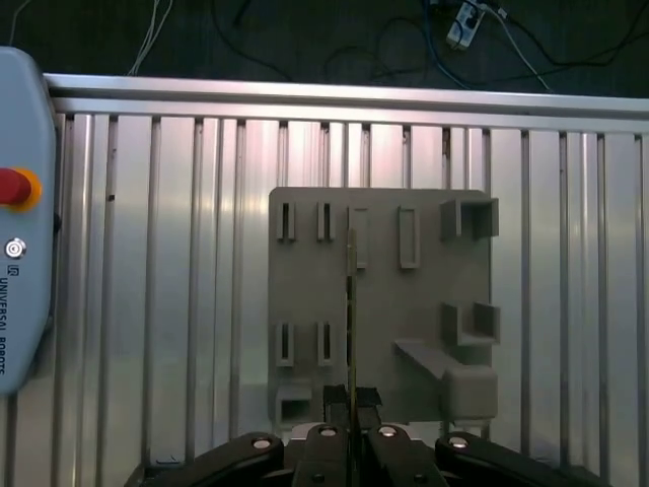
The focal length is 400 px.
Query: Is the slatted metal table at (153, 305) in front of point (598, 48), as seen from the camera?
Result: yep
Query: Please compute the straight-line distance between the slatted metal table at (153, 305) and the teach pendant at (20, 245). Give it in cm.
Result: approximately 11.7 cm
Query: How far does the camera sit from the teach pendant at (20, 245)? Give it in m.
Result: approximately 0.331 m
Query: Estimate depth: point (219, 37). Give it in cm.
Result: approximately 121.8 cm
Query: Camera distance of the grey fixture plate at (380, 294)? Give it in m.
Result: approximately 0.373 m
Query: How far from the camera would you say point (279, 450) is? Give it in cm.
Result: approximately 10.4 cm
